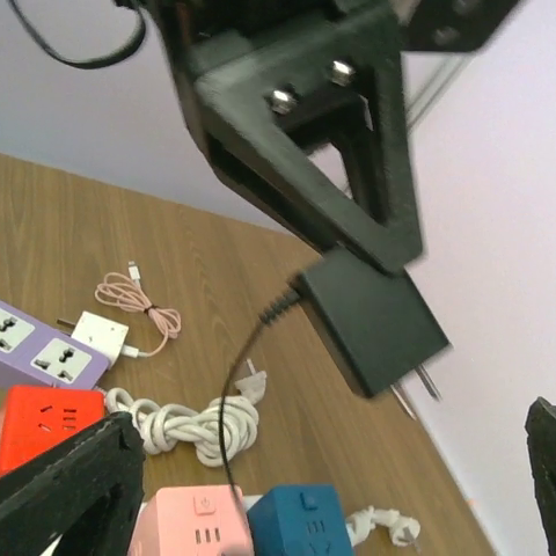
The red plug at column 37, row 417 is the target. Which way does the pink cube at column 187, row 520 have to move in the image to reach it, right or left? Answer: Left.
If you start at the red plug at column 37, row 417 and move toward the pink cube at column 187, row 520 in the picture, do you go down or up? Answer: Down.
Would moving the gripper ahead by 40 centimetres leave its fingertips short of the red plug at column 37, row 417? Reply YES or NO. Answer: NO.
